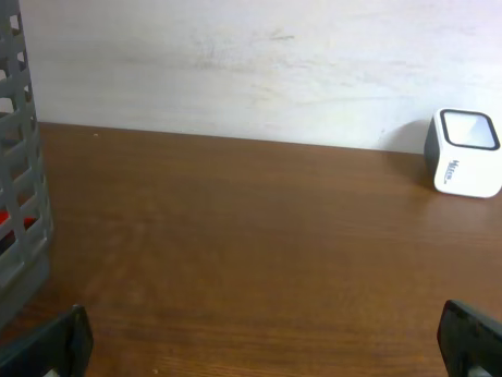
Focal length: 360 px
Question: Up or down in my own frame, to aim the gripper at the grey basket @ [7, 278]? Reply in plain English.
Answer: To aim directly at the grey basket @ [7, 278], the end effector must shift, in its own frame, down.

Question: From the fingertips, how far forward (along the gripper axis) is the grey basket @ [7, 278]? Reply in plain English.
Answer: The forward offset of the grey basket from the gripper's fingertips along the tool axis is 5.0 in.

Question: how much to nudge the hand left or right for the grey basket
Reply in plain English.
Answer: The TCP must translate sideways to align with the grey basket, by 7.3 in to the left.

